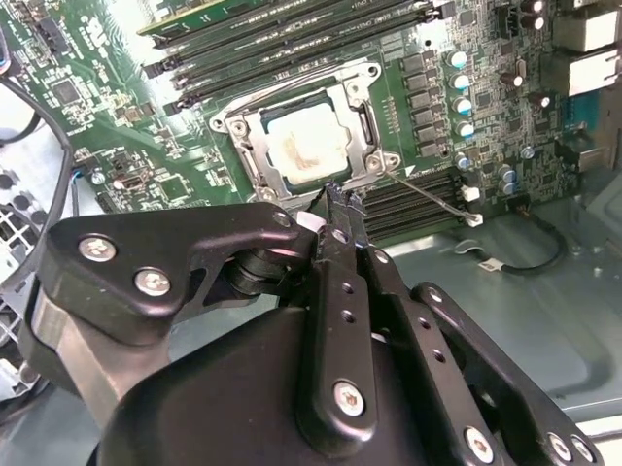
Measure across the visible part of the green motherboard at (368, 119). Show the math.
Real span ~ 30.0 cm
Edges: (58, 119), (563, 119)
Span in the image = 563 - 58 = 505 px
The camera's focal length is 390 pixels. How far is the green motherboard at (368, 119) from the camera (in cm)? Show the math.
Depth = focal length * real span / span in the image = 390 * 30.0 / 505 = 23.2 cm
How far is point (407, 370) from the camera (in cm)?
8.1
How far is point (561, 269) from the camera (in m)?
0.21
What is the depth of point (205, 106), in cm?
22.2
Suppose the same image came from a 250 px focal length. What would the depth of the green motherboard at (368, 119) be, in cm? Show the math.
Depth = focal length * real span / span in the image = 250 * 30.0 / 505 = 14.9 cm
